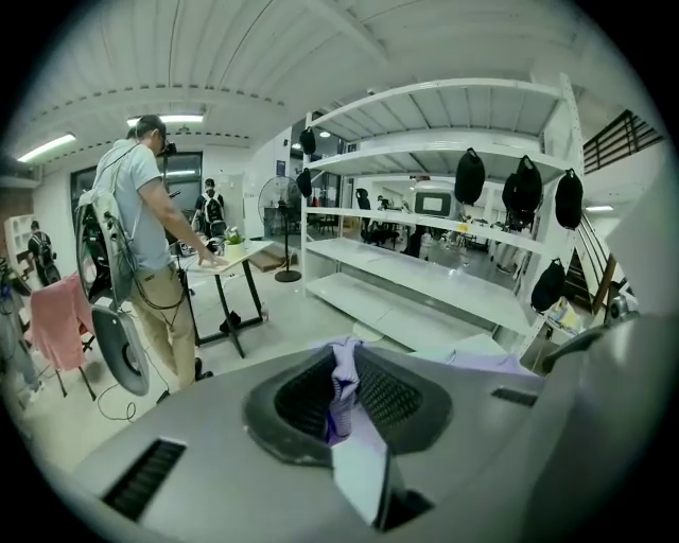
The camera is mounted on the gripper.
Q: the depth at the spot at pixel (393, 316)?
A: 1.33 m
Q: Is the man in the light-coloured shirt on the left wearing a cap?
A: yes, a dark cap
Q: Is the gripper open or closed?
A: The gripper is closed on a piece of fabric.
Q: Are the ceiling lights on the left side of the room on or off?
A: switched on
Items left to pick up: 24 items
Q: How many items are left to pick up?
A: There are 24 items left to pick up.
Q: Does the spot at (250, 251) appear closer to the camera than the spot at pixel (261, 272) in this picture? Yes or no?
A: yes
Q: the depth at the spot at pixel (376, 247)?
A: 1.64 m
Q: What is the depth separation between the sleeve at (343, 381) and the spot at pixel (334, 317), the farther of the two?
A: 1.45 m
